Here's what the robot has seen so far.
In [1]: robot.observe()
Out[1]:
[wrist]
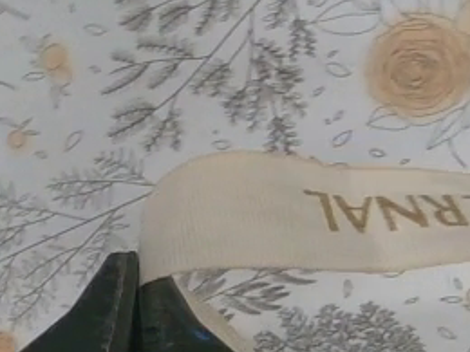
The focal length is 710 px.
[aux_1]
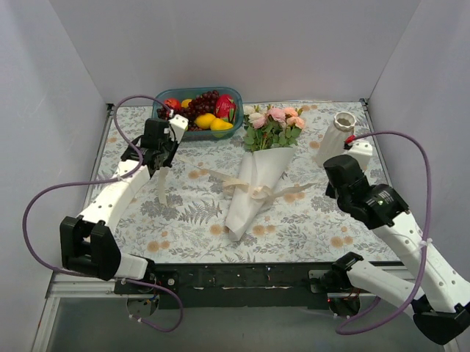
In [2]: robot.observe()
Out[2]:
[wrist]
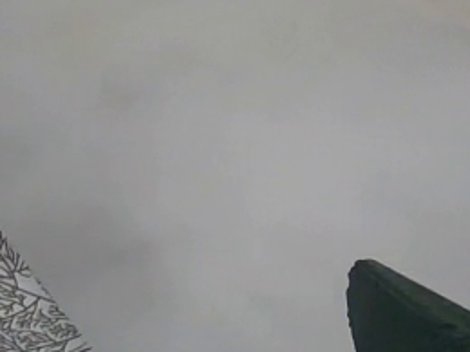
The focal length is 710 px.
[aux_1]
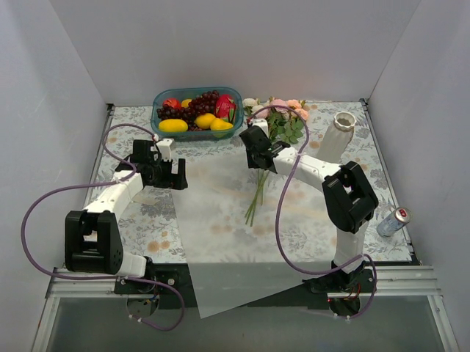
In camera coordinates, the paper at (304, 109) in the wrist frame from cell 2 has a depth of 22.6 cm.
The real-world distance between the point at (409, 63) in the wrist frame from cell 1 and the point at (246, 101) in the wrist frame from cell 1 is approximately 6.6 cm.
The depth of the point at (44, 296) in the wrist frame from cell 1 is 33.2 cm.
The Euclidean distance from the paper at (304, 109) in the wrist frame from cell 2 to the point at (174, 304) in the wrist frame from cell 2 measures 7.4 cm.
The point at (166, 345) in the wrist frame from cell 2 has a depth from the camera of 22.9 cm.
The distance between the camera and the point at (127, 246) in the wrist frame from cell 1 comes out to 32.1 cm.
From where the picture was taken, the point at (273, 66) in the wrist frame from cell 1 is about 29.8 cm away.
